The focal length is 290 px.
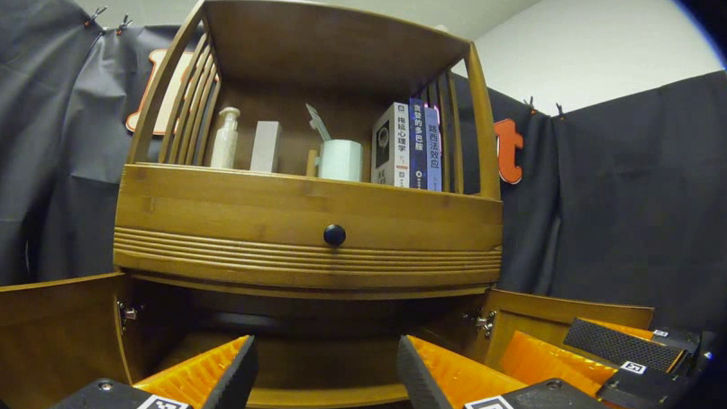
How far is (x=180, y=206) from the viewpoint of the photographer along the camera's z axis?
20.2 cm

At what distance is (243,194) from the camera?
21.9cm

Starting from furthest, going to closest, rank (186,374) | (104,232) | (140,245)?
(104,232) > (140,245) > (186,374)

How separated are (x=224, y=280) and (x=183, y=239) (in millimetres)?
53

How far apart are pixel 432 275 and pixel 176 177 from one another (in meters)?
0.254

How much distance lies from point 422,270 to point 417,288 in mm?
21

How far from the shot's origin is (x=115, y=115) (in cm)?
48.0

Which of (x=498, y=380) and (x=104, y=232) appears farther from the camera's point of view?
(x=104, y=232)

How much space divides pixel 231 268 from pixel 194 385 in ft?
0.485

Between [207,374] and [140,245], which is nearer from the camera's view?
[207,374]

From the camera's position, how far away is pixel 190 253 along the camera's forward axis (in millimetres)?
203

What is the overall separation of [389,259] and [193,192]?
18.2 cm

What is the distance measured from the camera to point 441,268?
0.887ft

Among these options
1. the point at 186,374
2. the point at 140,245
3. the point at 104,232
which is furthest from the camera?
the point at 104,232

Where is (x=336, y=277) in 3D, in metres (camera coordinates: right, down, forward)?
(-0.022, 0.071, 0.238)

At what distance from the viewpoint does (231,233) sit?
21.5cm

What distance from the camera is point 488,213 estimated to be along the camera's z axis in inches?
11.51

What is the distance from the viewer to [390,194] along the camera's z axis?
0.257 metres

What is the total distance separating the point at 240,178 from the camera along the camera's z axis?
8.62 inches

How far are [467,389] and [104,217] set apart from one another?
737 mm

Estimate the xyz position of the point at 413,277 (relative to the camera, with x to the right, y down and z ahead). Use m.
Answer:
(0.049, 0.077, 0.260)

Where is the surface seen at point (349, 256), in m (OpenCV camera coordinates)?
(-0.012, 0.050, 0.243)

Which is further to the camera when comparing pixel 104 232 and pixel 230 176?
pixel 104 232
